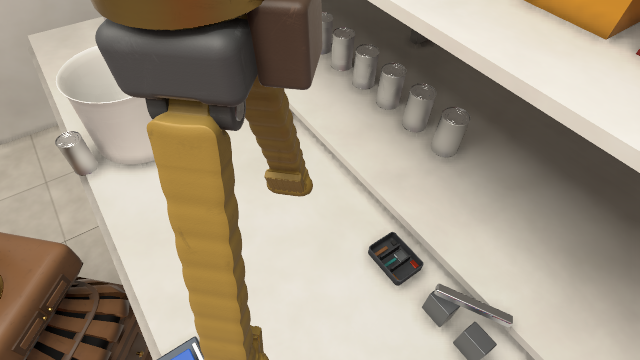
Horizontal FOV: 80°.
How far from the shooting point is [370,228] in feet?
3.505

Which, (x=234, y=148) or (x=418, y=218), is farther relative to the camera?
(x=234, y=148)

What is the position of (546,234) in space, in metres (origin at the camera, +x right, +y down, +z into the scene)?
(0.584, 0.140, 0.991)

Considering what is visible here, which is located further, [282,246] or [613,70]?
[282,246]

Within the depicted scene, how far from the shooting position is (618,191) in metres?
1.090

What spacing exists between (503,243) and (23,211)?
2.243 m

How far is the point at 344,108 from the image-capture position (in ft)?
4.213

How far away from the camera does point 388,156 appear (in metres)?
1.150

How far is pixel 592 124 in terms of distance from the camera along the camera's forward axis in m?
0.513

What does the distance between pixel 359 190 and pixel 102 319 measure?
36.51 inches

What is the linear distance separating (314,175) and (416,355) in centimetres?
57.0

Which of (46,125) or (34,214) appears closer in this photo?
(34,214)

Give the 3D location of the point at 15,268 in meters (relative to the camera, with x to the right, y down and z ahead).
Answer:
(-0.819, 0.238, 1.034)

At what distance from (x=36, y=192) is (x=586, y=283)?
245.5 cm

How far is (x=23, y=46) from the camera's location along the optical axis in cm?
203.0

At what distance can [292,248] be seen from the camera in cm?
102.1

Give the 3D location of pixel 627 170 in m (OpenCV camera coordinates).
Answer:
(0.915, -0.028, 1.143)

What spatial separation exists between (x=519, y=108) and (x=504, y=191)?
0.398 meters

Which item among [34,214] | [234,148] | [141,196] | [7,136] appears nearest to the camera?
[141,196]

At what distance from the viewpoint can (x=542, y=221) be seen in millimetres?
1016

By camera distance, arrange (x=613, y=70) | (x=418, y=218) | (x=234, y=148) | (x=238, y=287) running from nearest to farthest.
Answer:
1. (x=238, y=287)
2. (x=613, y=70)
3. (x=418, y=218)
4. (x=234, y=148)

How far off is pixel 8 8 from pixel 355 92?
1.828 meters

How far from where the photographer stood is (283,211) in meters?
1.096
